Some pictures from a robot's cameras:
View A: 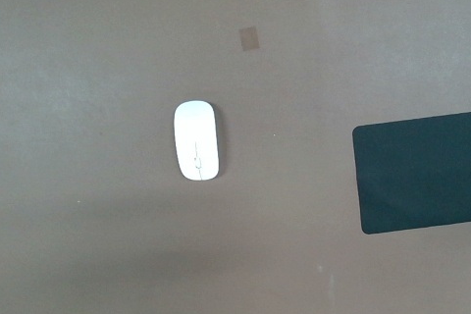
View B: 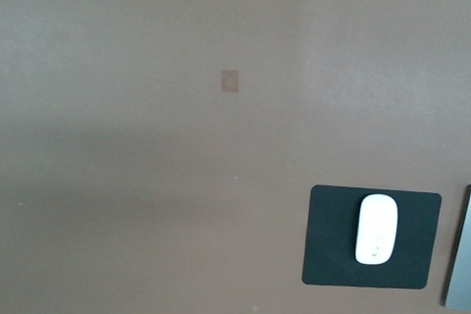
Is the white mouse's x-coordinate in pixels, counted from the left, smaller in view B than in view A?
No.
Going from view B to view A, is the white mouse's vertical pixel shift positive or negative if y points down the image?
Negative.
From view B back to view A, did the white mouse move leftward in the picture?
Yes.
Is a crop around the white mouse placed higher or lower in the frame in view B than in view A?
Lower.
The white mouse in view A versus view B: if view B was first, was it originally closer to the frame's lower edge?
Yes.
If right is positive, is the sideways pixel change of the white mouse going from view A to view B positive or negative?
Positive.
